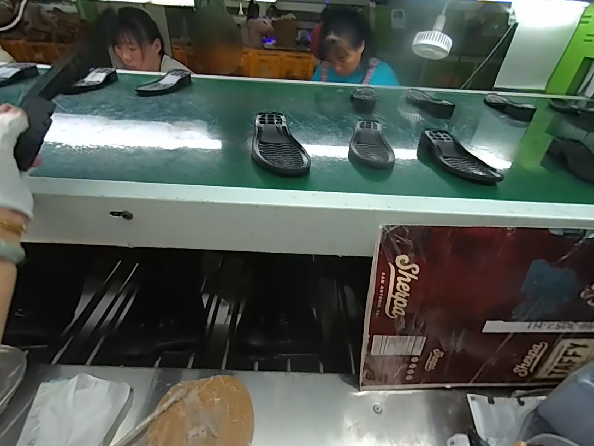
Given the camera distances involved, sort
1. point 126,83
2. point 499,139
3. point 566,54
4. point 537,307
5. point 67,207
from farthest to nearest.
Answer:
1. point 499,139
2. point 566,54
3. point 126,83
4. point 537,307
5. point 67,207

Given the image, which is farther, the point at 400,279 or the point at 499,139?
the point at 499,139

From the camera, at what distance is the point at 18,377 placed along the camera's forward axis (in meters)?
0.51

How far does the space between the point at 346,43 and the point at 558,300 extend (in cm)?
120.1

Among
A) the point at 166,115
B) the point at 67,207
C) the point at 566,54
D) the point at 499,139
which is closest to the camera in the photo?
the point at 67,207

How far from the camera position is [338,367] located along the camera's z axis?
1.988 ft

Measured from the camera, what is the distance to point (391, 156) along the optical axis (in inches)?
21.22

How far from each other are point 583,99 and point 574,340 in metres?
1.06

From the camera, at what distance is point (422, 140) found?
0.62m

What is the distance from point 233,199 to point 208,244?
0.235 ft

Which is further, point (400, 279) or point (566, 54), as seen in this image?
point (566, 54)

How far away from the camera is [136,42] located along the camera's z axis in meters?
1.29

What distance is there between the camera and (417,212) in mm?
388

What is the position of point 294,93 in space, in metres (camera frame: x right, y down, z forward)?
(-0.008, -0.404, 0.957)

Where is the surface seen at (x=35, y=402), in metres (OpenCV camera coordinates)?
(-0.402, 0.276, 0.470)

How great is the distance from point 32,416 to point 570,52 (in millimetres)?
1809

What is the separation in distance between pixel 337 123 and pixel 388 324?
0.47 meters

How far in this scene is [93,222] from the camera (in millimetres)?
397

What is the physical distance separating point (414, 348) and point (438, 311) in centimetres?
8.5

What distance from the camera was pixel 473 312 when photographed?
0.45m

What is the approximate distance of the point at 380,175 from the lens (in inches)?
20.46

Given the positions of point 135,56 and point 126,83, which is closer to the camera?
point 126,83

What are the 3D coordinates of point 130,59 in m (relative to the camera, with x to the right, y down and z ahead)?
(-0.714, -0.703, 1.315)
